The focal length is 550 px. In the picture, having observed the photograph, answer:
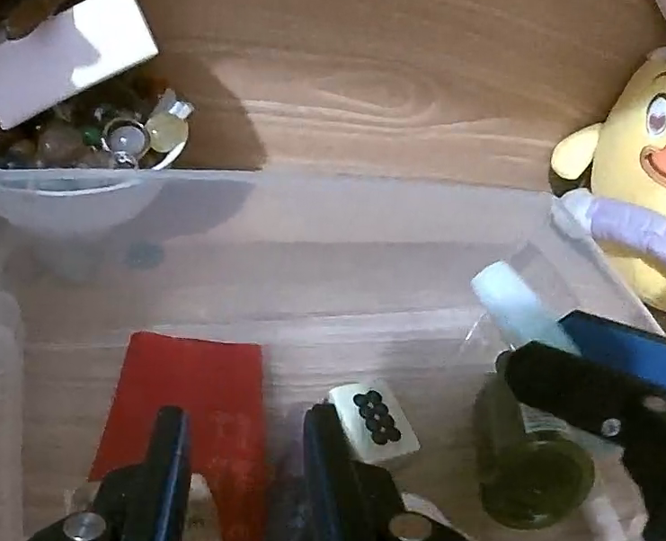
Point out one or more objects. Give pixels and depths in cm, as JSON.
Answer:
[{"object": "white cardboard box", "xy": [69, 54], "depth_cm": 18.6}, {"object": "flat red card", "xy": [196, 385], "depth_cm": 19.6}, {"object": "dark green round bottle", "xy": [529, 467], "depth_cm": 16.4}]

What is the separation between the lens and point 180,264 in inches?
8.05

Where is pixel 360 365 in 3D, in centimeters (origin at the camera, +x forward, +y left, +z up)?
(24.0, -1.3, -4.1)

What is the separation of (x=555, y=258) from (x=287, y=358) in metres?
0.135

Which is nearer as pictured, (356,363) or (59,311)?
(59,311)

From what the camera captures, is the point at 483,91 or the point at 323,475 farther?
the point at 483,91

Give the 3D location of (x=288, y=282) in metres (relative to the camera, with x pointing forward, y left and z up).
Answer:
(0.231, 0.019, -0.005)

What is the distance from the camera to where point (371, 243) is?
23.1cm

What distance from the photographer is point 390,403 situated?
0.203 meters

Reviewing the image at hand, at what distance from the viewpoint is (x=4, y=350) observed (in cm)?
17.5

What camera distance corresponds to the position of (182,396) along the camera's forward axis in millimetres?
189

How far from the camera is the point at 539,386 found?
0.147m

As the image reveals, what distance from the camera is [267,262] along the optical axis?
0.720 feet

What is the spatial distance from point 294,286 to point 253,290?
0.018 meters

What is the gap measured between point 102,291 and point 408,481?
14.0 centimetres

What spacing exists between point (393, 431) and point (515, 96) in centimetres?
26.3

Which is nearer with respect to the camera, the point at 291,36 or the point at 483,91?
the point at 291,36

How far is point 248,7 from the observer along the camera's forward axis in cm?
26.7
